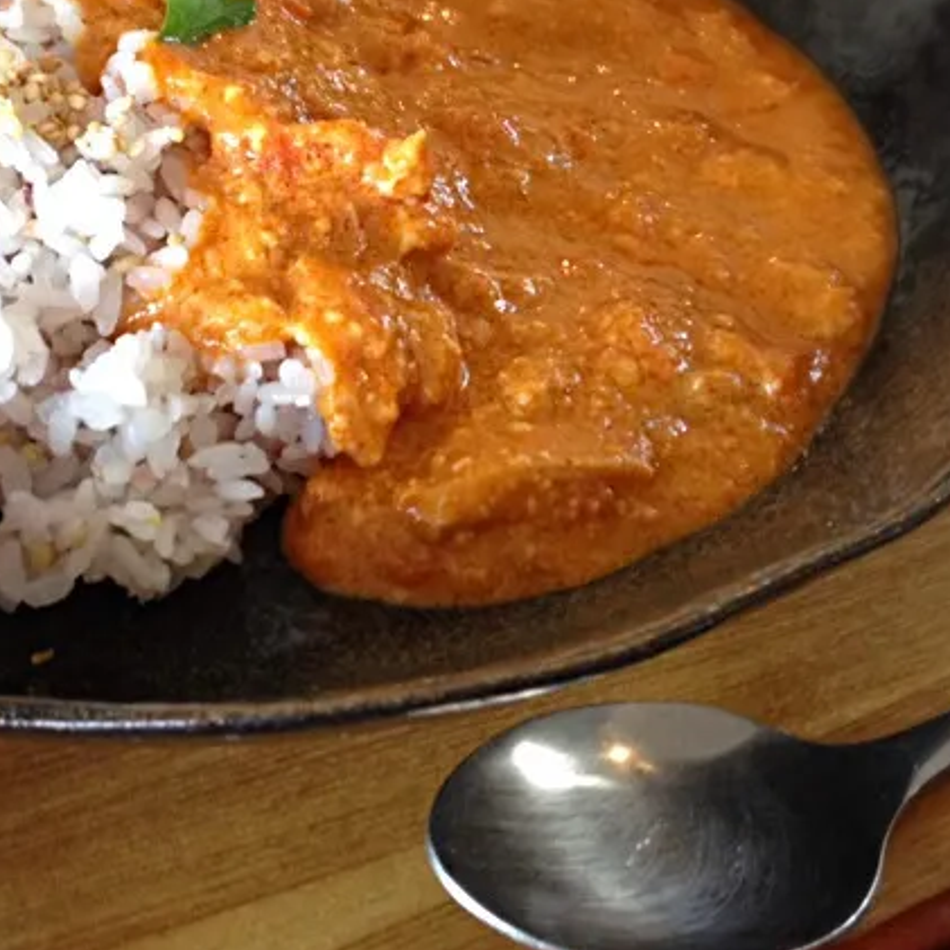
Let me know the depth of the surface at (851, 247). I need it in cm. 38.3 centimeters
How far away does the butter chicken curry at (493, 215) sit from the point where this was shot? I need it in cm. 37.8 centimeters
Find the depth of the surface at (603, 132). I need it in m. 0.393 meters
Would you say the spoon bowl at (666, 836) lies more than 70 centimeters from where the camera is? no
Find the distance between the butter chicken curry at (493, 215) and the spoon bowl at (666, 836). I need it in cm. 9.8 centimeters
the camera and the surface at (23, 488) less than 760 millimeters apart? yes
